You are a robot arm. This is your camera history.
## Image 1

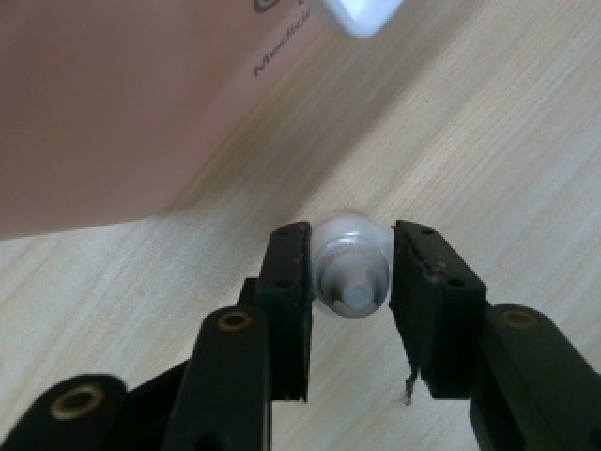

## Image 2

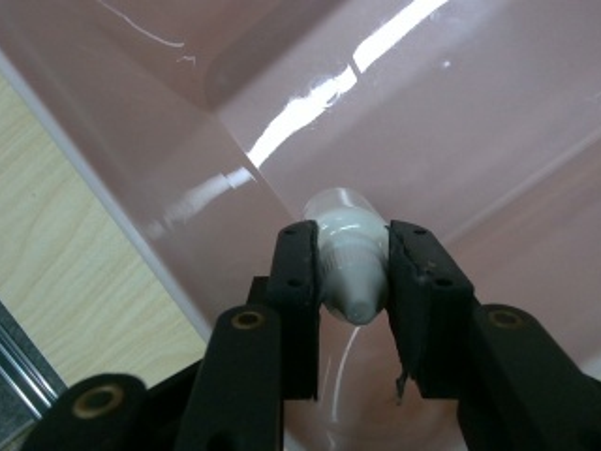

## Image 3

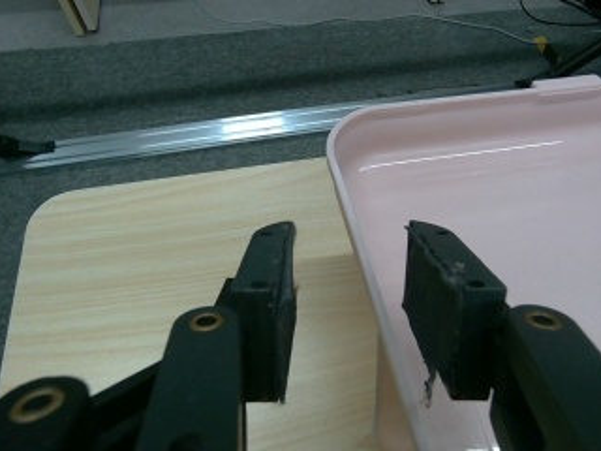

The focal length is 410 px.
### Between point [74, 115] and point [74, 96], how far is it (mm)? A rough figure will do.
That's roughly 76 mm.

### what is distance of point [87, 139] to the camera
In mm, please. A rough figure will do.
Roughly 1066 mm.

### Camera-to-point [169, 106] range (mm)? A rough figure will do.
1153 mm from the camera.

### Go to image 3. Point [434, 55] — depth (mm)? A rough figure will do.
Roughly 1290 mm.

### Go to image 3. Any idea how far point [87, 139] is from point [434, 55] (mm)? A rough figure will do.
I'd say 1057 mm.

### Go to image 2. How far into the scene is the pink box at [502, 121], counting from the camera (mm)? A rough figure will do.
Around 189 mm.

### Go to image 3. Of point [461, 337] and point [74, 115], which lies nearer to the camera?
It looks like point [461, 337] is nearer.

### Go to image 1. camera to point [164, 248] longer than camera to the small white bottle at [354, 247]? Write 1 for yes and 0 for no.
1

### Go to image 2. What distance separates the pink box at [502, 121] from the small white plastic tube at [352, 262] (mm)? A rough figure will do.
Around 140 mm.

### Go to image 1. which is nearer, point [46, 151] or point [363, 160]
The nearer one is point [46, 151].

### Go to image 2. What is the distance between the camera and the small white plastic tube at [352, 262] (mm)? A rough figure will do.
It's 93 mm away.

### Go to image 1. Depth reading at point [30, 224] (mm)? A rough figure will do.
About 90 mm from the camera.

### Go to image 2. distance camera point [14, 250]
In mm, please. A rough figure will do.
235 mm, roughly.

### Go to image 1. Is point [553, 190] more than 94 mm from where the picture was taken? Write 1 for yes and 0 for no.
1

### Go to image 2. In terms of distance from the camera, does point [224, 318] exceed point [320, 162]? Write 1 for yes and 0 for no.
0

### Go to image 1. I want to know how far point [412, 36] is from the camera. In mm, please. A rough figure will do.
The depth is 161 mm.

